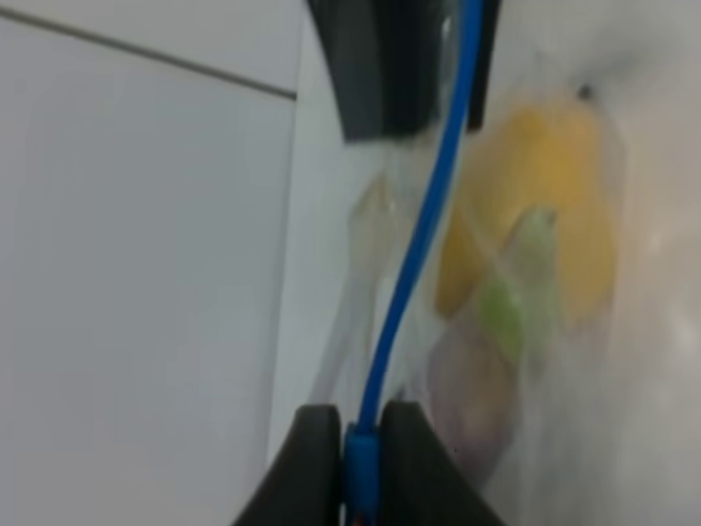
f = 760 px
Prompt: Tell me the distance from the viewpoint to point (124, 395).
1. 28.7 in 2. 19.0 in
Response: 2

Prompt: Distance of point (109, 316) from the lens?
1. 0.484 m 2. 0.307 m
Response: 1

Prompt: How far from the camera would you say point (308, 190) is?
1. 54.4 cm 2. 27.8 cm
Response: 1

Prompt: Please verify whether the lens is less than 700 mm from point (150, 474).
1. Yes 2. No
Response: 1

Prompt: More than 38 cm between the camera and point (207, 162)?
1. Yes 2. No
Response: 1

